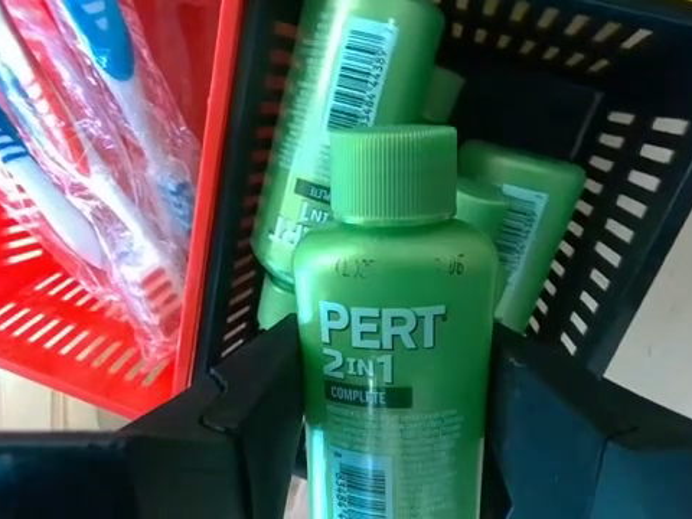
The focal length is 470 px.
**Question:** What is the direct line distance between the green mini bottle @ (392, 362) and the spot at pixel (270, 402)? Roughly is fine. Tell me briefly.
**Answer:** Estimated: 1 inch.

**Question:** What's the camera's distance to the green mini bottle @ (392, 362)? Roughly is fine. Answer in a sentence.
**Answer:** It's roughly 3 inches from the lens.

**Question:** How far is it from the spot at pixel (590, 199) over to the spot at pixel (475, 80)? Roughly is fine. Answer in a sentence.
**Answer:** The distance is about 2 inches.

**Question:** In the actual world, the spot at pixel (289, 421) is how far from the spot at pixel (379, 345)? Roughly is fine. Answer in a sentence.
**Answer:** That's roughly 1 inch.

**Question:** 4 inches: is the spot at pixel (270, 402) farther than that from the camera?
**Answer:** No.

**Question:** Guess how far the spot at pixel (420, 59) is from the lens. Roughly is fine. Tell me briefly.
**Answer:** Maybe 5 inches.

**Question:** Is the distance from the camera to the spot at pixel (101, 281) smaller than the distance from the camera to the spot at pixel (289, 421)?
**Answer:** No.

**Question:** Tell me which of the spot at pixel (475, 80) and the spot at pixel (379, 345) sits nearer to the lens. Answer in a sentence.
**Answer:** The spot at pixel (379, 345) is closest.

